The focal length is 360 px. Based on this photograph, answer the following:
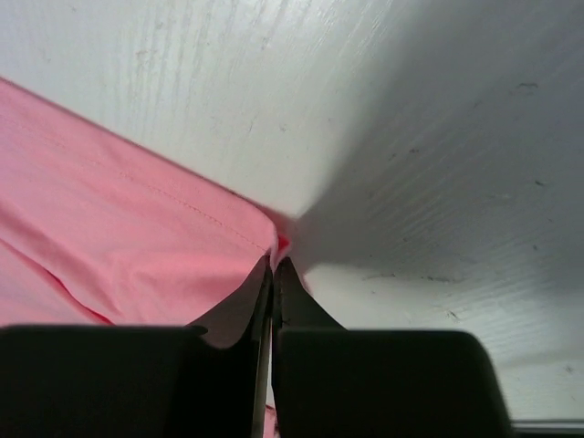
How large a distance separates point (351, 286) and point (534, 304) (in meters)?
0.068

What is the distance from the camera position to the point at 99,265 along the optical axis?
0.227 metres

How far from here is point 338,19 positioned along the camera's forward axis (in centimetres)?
7.8

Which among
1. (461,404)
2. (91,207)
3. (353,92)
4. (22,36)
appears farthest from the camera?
(91,207)

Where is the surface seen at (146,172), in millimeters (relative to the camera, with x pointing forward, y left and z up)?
(141, 58, 21)

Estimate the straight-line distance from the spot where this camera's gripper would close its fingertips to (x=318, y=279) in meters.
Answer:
0.024

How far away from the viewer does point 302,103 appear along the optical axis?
0.318 ft

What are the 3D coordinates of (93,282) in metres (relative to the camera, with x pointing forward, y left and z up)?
(0.248, 0.139, -0.041)

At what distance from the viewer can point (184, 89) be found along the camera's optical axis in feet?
0.350

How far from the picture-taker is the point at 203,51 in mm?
95

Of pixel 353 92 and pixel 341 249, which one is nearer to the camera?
pixel 353 92

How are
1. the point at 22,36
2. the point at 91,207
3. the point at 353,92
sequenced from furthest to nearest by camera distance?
the point at 91,207
the point at 22,36
the point at 353,92

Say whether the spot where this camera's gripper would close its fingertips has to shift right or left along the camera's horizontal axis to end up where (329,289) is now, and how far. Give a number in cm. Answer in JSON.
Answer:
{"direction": "right", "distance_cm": 2.4}

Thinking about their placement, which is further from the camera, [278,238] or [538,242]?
[278,238]

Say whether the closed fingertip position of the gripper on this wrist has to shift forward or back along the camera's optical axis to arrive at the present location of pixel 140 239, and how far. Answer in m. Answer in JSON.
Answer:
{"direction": "forward", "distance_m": 0.035}

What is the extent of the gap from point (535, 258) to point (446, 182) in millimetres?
40

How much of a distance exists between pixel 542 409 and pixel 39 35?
0.899 feet

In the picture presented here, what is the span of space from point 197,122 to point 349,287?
0.094m

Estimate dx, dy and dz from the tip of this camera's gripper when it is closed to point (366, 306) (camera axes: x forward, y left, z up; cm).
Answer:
(1.8, -4.1, -2.2)

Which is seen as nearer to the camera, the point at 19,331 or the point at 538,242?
the point at 19,331

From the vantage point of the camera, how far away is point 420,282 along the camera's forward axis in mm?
139

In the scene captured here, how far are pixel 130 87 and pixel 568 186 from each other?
0.421 feet

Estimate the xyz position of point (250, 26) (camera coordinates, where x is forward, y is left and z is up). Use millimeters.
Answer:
(86, 10, 48)

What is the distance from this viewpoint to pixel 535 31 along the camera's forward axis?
68mm

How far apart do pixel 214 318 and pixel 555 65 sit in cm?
8.9

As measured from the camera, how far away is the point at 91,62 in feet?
0.363

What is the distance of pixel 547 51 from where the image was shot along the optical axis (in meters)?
0.069
